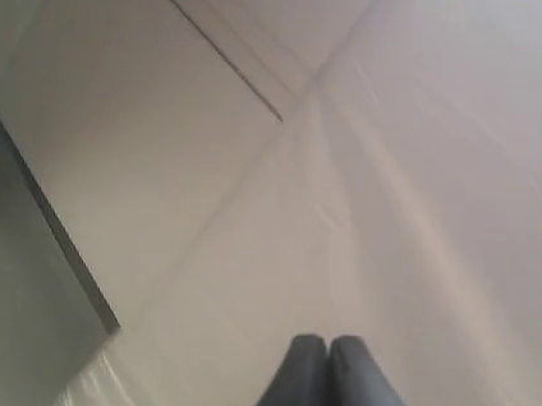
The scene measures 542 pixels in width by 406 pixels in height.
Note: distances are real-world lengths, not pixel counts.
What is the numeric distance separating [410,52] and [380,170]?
10.1 cm

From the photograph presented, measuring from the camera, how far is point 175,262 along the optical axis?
53.3 centimetres

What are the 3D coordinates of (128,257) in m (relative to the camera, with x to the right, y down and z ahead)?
(-0.125, 0.048, 0.569)

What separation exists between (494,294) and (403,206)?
8.8 centimetres

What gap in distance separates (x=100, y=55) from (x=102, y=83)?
3.8 centimetres

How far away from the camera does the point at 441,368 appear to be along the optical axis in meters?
0.39

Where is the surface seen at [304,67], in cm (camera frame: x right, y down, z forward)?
(2.9, -11.5, 53.3)

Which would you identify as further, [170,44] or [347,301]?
[170,44]

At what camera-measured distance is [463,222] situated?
418mm

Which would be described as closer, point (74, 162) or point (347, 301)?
point (347, 301)

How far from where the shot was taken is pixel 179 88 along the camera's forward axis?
0.61 meters

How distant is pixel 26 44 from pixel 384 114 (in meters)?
0.48

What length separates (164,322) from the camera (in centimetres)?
49.9

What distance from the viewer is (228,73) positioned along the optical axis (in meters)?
0.58

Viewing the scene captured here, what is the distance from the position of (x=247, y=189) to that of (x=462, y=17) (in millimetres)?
215

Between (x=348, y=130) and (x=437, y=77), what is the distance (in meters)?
0.08

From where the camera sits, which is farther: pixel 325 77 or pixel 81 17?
pixel 81 17

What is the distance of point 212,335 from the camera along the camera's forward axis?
18.69 inches

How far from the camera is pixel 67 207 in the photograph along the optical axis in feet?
2.08

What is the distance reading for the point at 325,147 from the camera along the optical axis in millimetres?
489

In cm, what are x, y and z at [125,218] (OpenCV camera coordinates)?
(-13.1, 1.5, 58.7)
